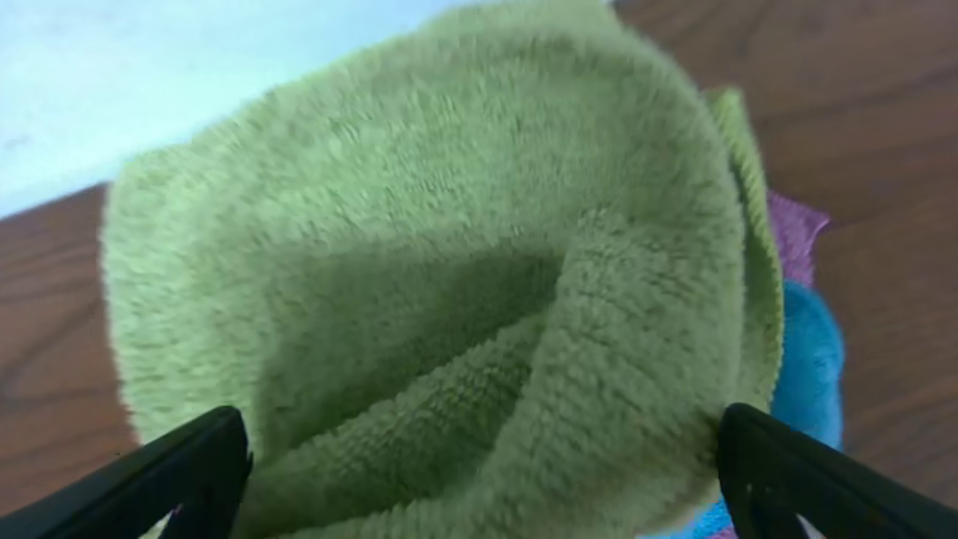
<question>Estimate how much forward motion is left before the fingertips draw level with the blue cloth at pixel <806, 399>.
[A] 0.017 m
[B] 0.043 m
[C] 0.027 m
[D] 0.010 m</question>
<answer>[B]</answer>
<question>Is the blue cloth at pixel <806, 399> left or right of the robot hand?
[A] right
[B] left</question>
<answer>[A]</answer>
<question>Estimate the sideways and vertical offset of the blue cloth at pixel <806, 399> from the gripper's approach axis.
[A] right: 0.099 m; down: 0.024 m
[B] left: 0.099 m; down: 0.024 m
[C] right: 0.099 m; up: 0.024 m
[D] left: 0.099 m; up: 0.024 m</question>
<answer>[A]</answer>
